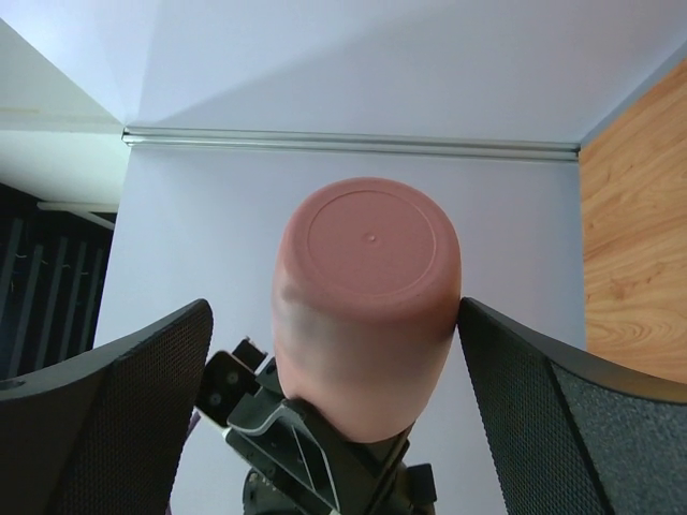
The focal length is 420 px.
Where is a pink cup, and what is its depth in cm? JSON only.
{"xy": [366, 287], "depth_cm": 11.5}
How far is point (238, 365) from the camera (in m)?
0.293
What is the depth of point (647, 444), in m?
0.061
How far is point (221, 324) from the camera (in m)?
0.825
